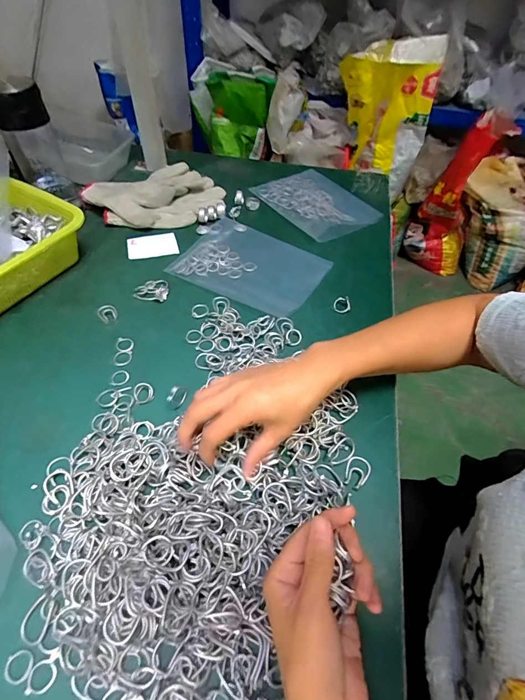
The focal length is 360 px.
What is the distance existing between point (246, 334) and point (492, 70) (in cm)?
161.9

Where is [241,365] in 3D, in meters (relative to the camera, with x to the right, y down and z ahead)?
(-0.024, 0.017, 0.401)

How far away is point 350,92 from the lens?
1348 millimetres

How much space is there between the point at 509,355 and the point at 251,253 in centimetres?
36.4

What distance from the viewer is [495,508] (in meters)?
0.249

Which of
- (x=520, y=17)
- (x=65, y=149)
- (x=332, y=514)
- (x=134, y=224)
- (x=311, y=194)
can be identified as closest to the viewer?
(x=332, y=514)

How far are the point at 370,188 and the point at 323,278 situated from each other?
0.277 meters

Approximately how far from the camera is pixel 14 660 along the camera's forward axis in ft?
0.865

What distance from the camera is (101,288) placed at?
19.38 inches

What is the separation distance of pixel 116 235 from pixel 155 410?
0.327m

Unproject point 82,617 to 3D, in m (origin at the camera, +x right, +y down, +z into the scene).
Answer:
(-0.134, 0.200, 0.274)

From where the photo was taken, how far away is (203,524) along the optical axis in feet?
0.950

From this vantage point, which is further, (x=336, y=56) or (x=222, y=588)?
(x=336, y=56)

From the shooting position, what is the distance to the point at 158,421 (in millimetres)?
377

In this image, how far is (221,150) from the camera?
1531mm

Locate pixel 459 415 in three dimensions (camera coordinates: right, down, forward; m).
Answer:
(0.679, 0.223, 1.247)

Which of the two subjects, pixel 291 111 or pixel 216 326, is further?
pixel 291 111

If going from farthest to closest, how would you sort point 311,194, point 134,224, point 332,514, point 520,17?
point 520,17 → point 311,194 → point 134,224 → point 332,514

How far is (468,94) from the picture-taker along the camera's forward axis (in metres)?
1.364

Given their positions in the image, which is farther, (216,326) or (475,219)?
(475,219)

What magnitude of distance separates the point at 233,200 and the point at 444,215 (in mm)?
1199

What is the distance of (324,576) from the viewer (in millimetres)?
227

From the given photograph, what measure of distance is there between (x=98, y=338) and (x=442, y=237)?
1546 mm
